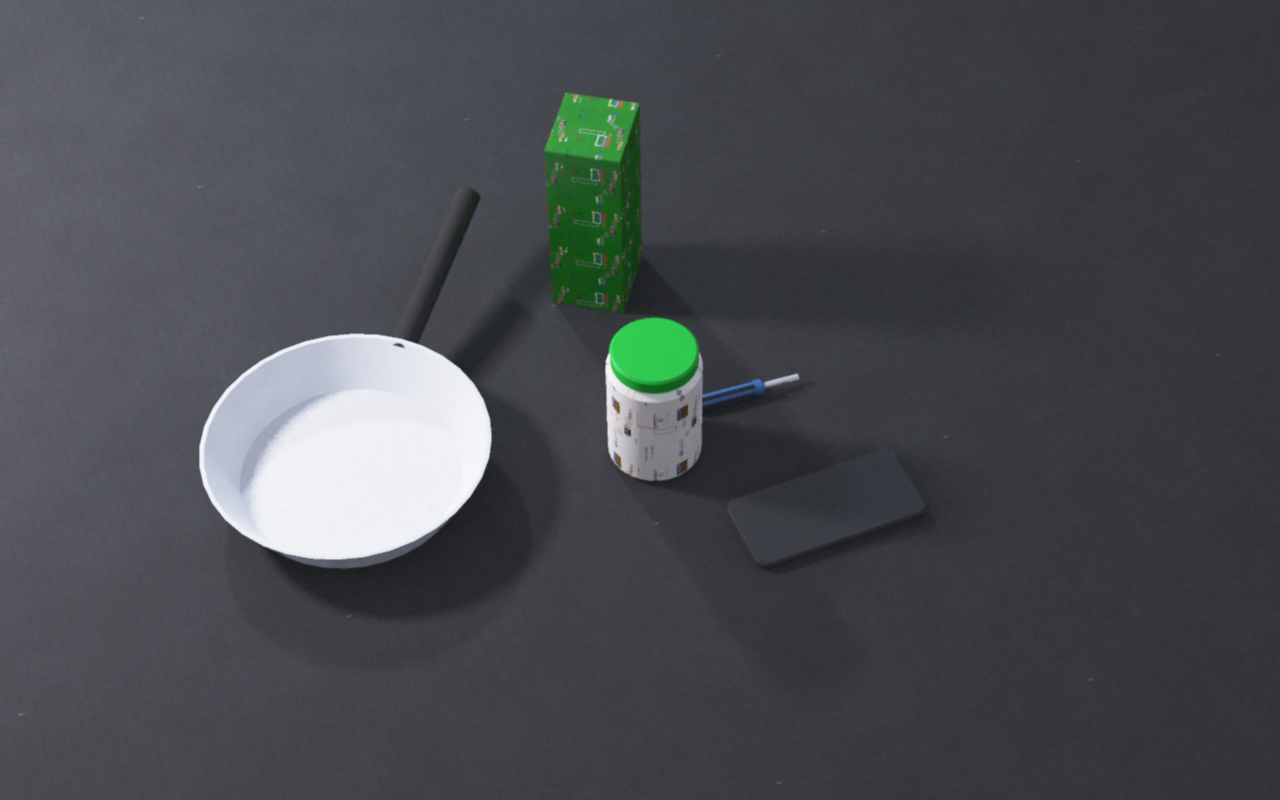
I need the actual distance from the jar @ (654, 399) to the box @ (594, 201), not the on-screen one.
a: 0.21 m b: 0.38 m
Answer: a
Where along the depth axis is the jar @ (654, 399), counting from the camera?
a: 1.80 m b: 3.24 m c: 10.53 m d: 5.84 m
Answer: a
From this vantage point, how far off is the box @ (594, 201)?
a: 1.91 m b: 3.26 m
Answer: a
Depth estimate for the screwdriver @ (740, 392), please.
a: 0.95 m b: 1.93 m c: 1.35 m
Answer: b
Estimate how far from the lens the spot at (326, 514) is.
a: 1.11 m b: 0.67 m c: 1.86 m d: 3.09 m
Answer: c
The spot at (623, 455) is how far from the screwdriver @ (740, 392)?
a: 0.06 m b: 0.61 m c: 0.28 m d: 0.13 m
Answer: d
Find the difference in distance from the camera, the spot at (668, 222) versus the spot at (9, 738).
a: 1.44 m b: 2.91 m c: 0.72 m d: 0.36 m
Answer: d
